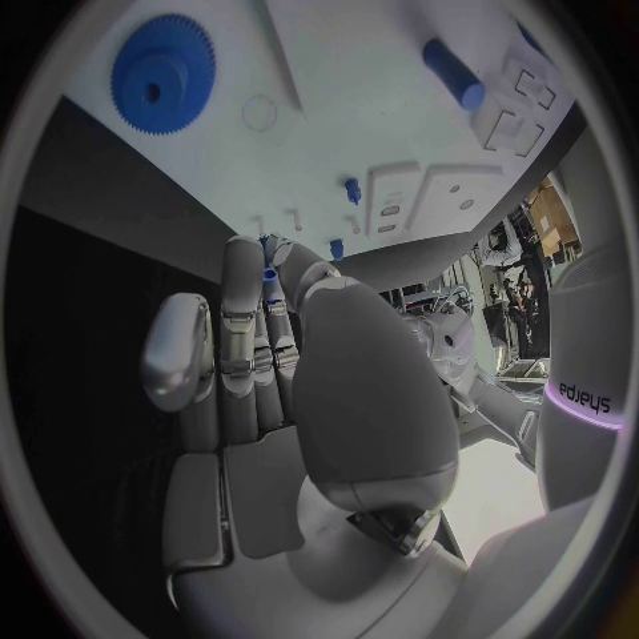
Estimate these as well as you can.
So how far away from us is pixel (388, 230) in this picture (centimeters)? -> 23.5 cm
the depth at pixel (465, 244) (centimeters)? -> 32.5 cm
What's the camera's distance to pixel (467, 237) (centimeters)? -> 29.5 cm
